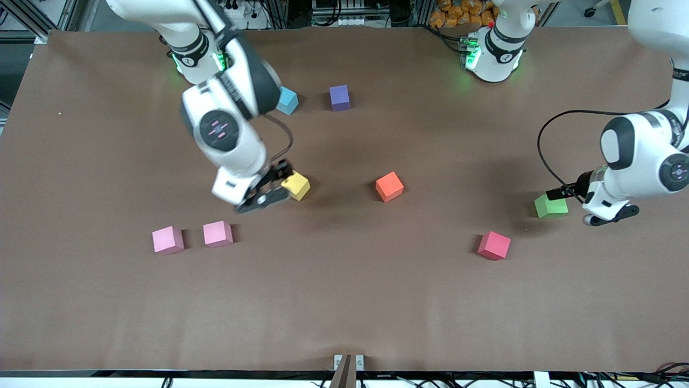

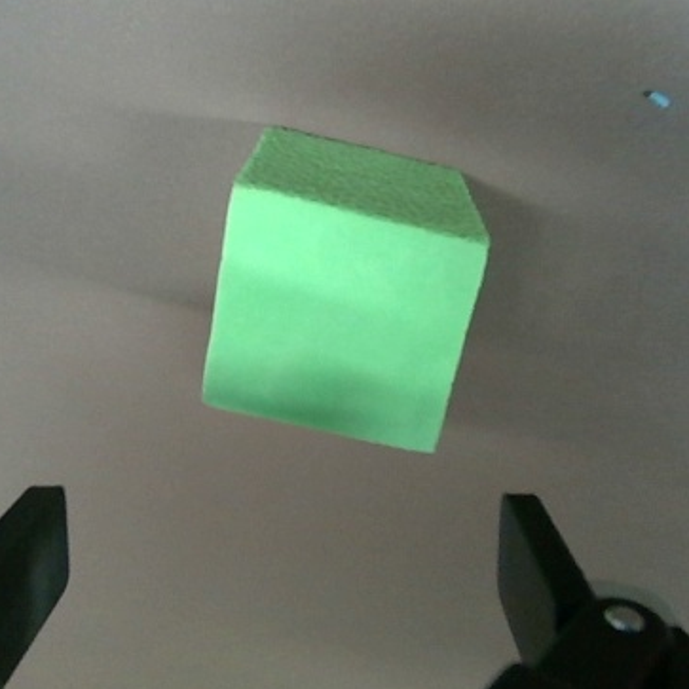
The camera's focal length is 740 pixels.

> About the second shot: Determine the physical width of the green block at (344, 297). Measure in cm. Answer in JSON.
{"answer_cm": 6.0}
